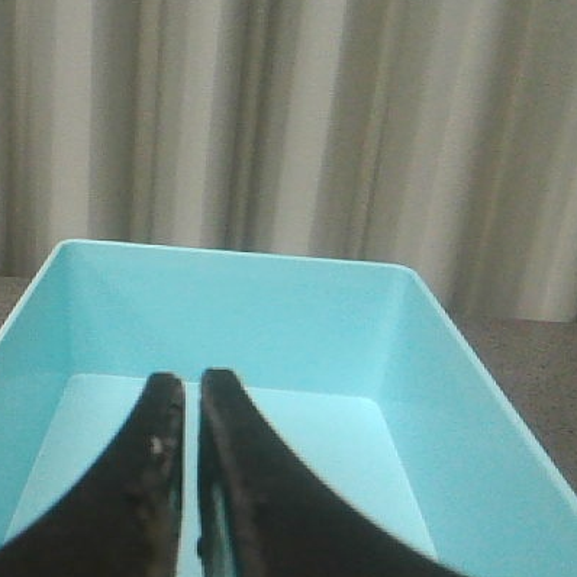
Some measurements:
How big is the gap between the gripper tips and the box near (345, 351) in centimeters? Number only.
40
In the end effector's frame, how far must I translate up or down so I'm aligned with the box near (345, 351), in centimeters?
down 17
